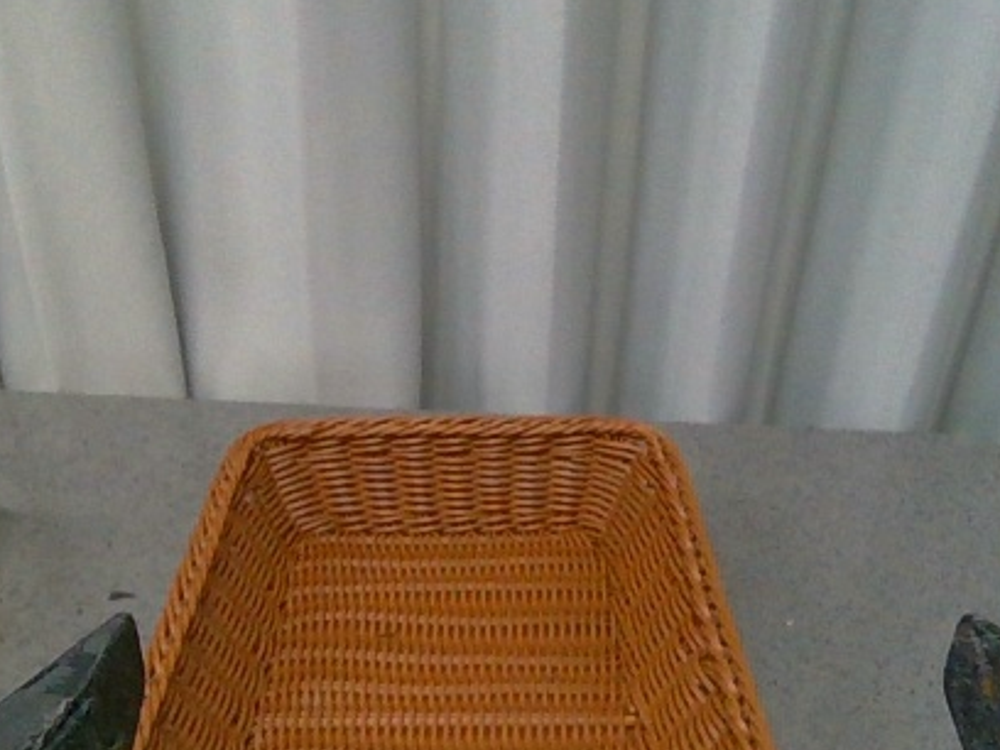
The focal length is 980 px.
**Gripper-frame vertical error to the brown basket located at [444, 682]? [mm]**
It's 263 mm down.

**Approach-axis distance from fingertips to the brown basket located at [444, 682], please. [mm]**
Around 257 mm to go.

